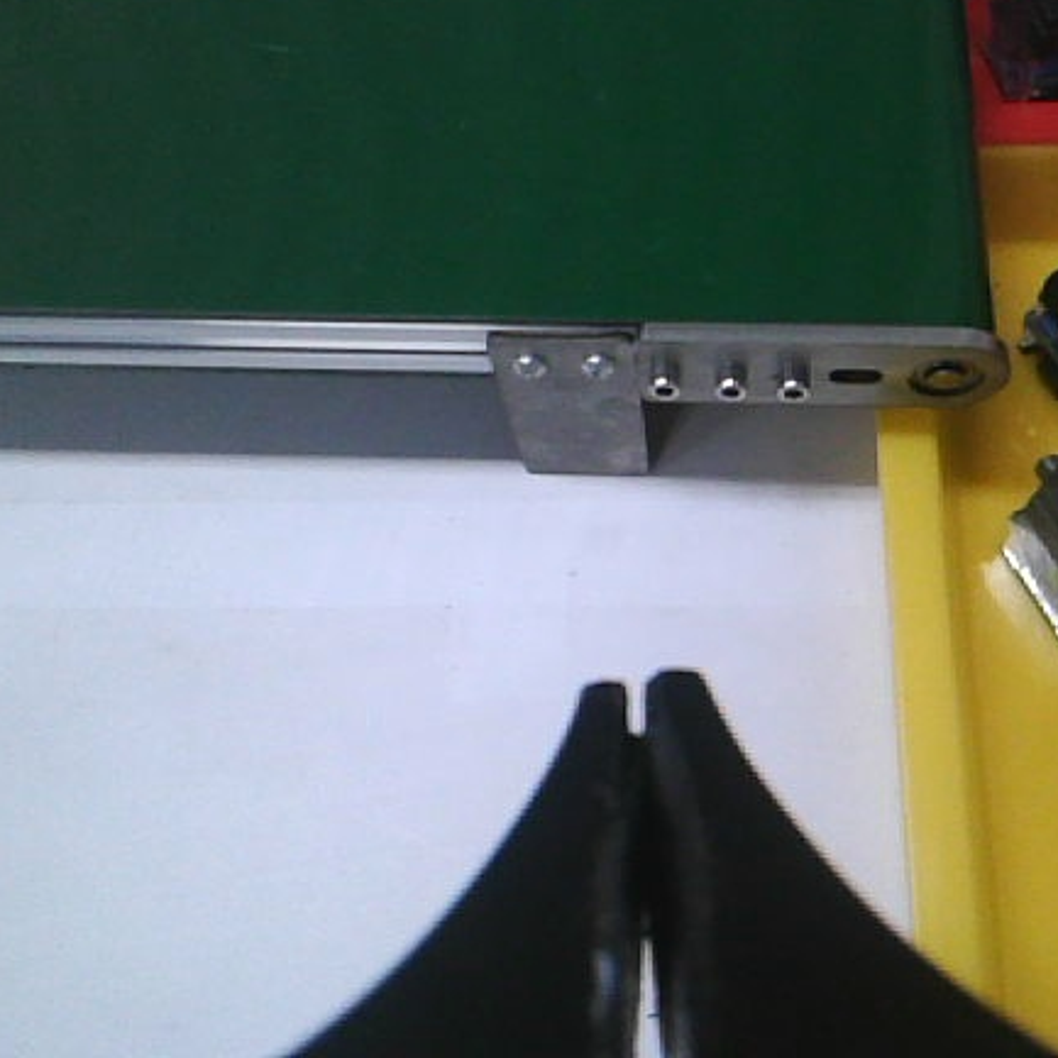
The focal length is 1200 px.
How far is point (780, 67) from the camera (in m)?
0.30
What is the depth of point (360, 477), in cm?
33.0
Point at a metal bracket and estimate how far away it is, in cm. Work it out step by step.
Position in the image: (568, 384)
Edge pixels: (504, 403), (641, 403)
Apparent size = 641 - 504 = 137 px
Actual size ≈ 3.3 cm
Distance from the camera = focal length × actual size / apparent size = 1200 × 3.3 / 137 = 28.9 cm
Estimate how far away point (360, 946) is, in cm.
27.6
